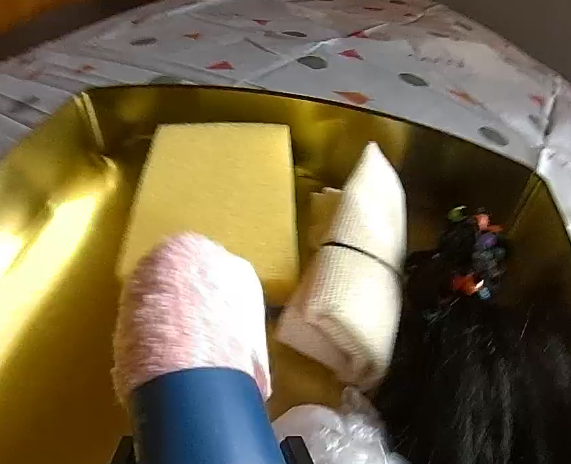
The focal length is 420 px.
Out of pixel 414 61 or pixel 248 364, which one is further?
pixel 414 61

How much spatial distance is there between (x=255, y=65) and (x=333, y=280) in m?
0.28

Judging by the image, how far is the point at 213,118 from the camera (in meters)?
0.23

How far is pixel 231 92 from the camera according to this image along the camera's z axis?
22.1cm

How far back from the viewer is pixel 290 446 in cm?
9.3

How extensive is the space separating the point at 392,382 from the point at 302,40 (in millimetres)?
395

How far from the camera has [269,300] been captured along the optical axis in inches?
5.97

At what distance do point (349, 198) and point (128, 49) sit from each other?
14.06 inches

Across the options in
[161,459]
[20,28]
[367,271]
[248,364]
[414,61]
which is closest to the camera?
[161,459]

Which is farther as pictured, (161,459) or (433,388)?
(433,388)

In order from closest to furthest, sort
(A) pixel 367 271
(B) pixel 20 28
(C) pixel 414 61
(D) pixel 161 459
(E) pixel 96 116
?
(D) pixel 161 459 → (A) pixel 367 271 → (E) pixel 96 116 → (C) pixel 414 61 → (B) pixel 20 28

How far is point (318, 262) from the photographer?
0.15 metres

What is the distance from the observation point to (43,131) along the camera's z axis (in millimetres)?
197

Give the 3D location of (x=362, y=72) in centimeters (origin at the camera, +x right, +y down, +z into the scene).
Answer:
(7.7, -15.5, 37.5)

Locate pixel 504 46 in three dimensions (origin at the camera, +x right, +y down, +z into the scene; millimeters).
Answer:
(355, -316, 553)

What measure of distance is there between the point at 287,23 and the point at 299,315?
44.7cm

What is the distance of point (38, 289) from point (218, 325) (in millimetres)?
127

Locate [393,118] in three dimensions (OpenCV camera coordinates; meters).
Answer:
(0.058, -0.061, 0.209)

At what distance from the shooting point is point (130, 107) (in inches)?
9.28

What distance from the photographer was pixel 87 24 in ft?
1.68

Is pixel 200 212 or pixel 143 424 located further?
pixel 200 212

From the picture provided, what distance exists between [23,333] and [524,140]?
406 millimetres

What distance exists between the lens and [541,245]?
18.0 centimetres
